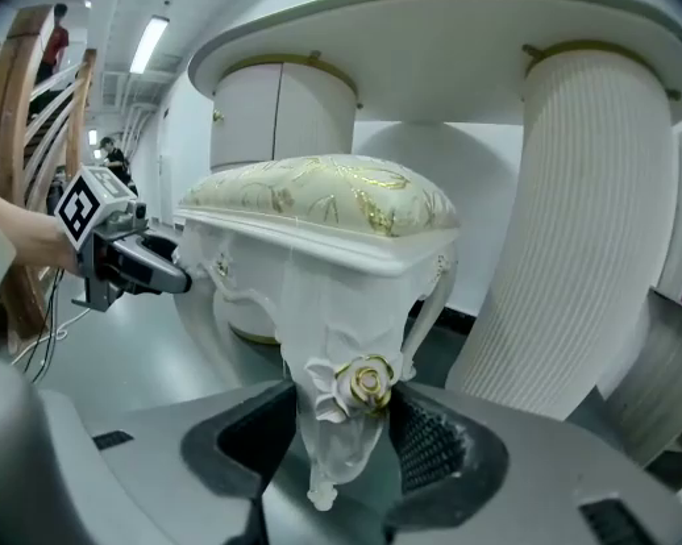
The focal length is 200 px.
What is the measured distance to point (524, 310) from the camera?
0.220 metres

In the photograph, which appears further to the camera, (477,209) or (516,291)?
(477,209)

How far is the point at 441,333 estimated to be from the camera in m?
0.662

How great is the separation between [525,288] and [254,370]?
585 mm

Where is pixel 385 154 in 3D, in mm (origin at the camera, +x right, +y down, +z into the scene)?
(167, -459, 702)

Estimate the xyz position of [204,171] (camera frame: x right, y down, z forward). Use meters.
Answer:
(-1.159, -0.864, 1.424)

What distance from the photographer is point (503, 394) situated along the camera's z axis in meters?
0.232

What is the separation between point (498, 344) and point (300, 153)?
20.57 inches

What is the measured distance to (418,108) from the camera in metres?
0.492

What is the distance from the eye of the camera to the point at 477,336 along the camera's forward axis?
32.2 cm

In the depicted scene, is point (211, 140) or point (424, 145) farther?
point (424, 145)

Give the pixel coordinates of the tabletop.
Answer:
[454, 38]

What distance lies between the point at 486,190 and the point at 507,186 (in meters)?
0.071

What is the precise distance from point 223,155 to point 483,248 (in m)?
0.799

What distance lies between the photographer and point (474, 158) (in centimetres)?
53.3

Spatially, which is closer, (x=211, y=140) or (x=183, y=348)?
(x=211, y=140)

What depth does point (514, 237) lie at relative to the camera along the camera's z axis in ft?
0.864

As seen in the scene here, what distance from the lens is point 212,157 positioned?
1.282ft
